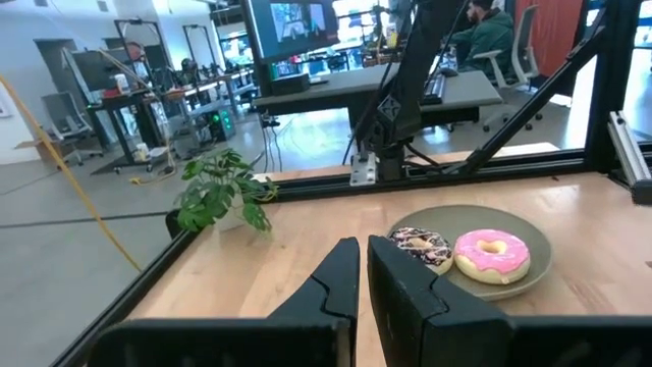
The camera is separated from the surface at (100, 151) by 453.8 cm.
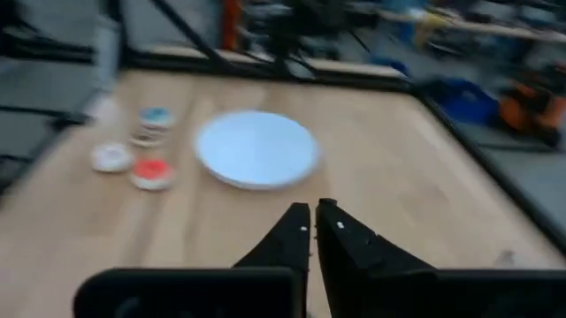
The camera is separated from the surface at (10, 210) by 33.3 cm.
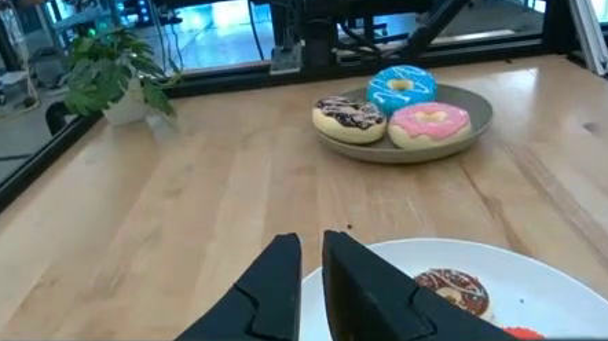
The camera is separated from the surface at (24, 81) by 393.2 cm.
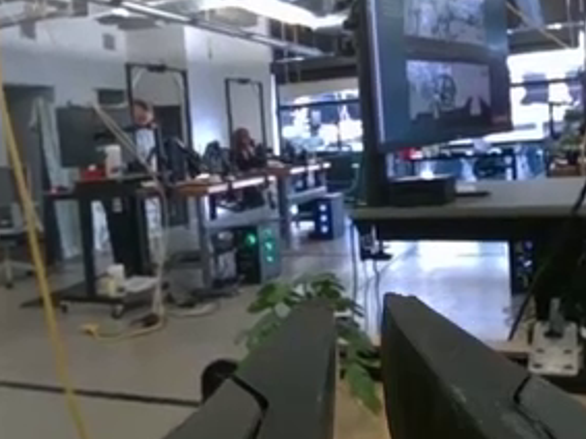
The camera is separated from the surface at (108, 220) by 482.3 cm.
